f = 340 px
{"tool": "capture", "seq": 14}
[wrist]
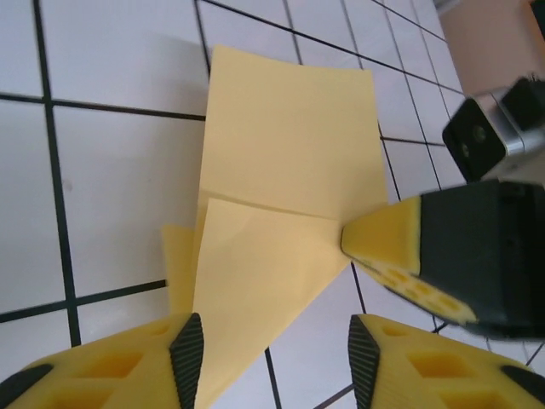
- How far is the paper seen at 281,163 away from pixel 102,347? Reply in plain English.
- Best guess: 12.9 centimetres.
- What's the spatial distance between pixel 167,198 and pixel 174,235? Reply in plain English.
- approx 2.2 centimetres
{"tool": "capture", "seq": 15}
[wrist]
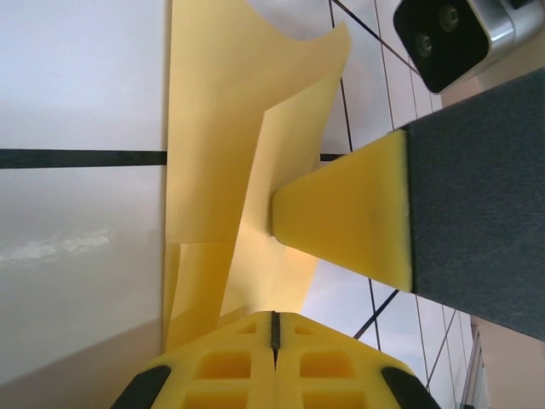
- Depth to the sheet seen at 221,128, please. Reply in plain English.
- The depth is 11.6 centimetres.
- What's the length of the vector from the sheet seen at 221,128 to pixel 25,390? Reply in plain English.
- About 8.7 centimetres, straight-line.
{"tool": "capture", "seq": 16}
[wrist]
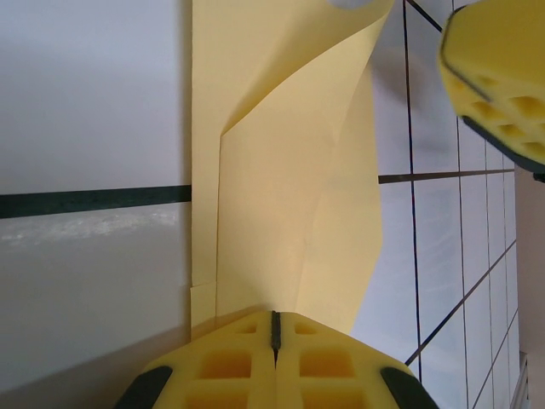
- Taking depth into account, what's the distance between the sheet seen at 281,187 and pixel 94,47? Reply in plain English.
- Just about 6.1 centimetres.
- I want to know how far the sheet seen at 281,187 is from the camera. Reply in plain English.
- The sheet seen at 281,187 sits about 10.6 centimetres away.
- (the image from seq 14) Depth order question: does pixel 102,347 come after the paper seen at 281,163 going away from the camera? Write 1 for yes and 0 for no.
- 0
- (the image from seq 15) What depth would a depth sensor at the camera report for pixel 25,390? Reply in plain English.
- 6.5 centimetres.
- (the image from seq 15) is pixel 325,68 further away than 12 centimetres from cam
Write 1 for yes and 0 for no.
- 1
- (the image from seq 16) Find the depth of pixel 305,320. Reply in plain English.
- 8.3 centimetres or so.
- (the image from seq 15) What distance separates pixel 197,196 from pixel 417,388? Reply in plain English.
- Around 7.6 centimetres, point to point.
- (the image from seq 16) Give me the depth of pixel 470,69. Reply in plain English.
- Estimated at 9.4 centimetres.
